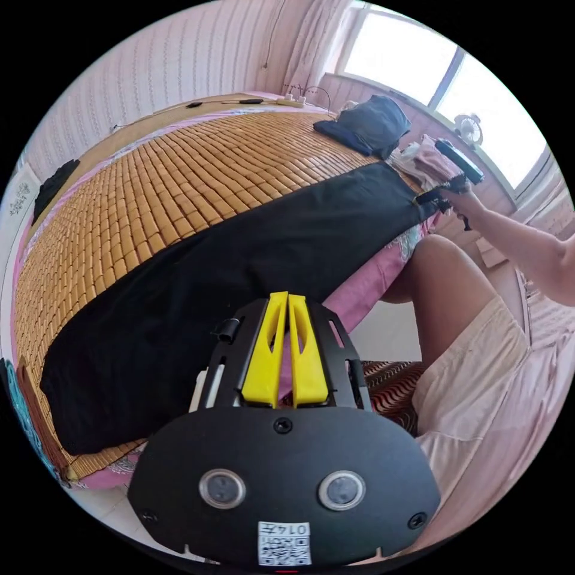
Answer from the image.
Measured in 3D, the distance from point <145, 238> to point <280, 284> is 22.7cm.
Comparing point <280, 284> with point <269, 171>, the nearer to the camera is point <280, 284>.
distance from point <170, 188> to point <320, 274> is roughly 34.0cm
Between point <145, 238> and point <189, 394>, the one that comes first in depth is point <189, 394>.
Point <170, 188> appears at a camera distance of 25.2cm.
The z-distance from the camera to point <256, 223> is 23.3cm.
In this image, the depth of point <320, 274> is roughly 22.0cm.
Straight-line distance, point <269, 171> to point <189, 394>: 40.4cm.
